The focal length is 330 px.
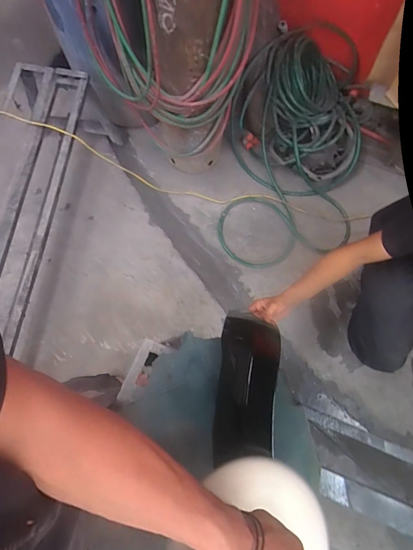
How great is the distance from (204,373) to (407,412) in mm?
852

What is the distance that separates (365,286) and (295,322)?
0.388 meters

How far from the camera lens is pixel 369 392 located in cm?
116.1

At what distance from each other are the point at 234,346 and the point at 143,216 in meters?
0.858

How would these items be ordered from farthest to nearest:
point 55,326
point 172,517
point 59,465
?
point 55,326
point 172,517
point 59,465

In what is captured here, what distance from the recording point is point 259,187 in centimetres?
133.6

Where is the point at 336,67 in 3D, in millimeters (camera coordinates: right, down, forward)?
(476, -761, 1204)

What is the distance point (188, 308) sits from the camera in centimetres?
129.9

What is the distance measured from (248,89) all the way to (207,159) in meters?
0.293

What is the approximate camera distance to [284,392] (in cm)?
70.4

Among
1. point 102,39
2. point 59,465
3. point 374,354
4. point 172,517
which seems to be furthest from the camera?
point 102,39

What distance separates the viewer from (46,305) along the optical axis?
1.314 m

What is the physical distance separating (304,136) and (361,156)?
239 millimetres

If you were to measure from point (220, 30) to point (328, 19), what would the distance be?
1.824 ft

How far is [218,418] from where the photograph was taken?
0.668 meters

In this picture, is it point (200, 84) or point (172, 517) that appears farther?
point (200, 84)

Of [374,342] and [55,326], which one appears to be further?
[55,326]

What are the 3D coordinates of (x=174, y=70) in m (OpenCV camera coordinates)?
(-0.089, -0.570, 0.911)

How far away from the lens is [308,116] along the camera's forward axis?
1230 millimetres

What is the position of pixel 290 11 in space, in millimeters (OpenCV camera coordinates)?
(274, -857, 1065)

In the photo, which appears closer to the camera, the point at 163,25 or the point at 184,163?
the point at 163,25

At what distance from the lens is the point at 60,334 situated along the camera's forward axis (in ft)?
4.160

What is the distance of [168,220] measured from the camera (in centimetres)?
136.8
